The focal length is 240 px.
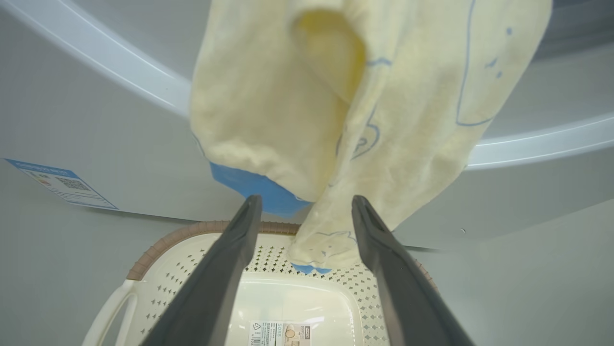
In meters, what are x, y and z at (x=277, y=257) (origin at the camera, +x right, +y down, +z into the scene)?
(-0.039, 0.097, 0.306)

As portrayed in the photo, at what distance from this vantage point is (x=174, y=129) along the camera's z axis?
166 mm

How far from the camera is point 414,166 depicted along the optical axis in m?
0.139

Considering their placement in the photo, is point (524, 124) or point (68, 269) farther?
point (68, 269)

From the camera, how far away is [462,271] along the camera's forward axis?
462mm

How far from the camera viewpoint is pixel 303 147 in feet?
0.433

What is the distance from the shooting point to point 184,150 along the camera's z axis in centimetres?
18.5

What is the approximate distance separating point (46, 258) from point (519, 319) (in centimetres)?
80.4

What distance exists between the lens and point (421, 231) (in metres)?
0.337

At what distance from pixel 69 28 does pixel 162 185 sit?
5.87 inches

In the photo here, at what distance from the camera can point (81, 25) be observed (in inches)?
4.73

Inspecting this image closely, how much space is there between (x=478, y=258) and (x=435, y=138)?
50.8 cm

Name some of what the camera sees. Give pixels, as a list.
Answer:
- garment [384,105]

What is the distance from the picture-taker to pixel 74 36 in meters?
0.121

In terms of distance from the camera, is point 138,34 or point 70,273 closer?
point 138,34

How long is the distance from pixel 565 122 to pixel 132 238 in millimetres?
476

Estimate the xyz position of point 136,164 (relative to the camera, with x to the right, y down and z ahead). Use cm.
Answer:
(-15.3, -1.7, 20.6)

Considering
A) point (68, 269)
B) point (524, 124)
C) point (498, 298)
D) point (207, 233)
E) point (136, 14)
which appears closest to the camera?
point (136, 14)
